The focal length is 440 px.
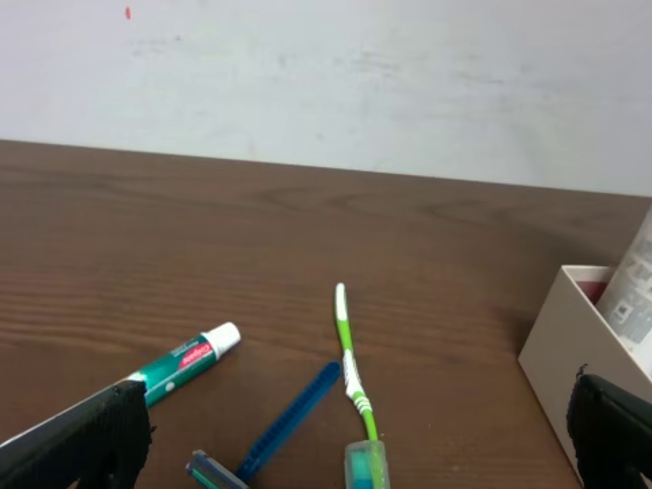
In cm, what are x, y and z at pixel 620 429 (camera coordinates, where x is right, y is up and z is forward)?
(4.9, -3.1, 7.1)

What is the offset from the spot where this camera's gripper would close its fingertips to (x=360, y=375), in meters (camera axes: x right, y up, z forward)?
(0.021, -0.060, 0.222)

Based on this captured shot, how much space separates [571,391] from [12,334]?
1.255ft

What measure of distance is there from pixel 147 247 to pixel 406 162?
0.36 metres

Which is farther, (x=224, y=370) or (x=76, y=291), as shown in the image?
(x=76, y=291)

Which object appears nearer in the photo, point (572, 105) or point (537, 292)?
point (537, 292)

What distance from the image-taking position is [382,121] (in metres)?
0.58

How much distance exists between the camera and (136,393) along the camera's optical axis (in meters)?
0.10

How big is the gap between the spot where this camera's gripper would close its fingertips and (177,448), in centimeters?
20.6

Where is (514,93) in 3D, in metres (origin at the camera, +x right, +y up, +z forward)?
(0.246, 0.198, 0.561)

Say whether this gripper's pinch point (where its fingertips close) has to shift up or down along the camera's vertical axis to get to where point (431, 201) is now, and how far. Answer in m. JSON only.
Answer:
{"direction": "up", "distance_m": 0.089}

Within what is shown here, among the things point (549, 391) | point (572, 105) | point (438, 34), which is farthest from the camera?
point (572, 105)

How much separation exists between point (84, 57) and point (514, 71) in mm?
528

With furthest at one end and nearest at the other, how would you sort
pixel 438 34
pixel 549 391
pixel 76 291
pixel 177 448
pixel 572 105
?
pixel 572 105, pixel 438 34, pixel 76 291, pixel 549 391, pixel 177 448

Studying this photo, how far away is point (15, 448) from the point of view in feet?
0.23

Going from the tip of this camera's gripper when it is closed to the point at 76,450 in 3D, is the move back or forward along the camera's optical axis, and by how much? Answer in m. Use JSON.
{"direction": "back", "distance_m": 0.018}

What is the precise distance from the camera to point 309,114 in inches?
22.74

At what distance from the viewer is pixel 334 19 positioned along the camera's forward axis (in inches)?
20.31

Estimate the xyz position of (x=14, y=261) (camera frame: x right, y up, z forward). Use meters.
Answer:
(-0.267, -0.014, 0.390)

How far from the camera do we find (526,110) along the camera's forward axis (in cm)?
57.3

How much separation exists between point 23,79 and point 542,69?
646 millimetres

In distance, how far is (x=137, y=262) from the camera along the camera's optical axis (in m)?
0.40

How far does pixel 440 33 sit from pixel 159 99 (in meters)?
0.36

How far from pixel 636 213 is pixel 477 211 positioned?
24.6 cm

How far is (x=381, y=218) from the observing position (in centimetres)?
51.3

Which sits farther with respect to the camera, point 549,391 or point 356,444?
point 549,391

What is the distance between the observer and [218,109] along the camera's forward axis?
1.886 ft
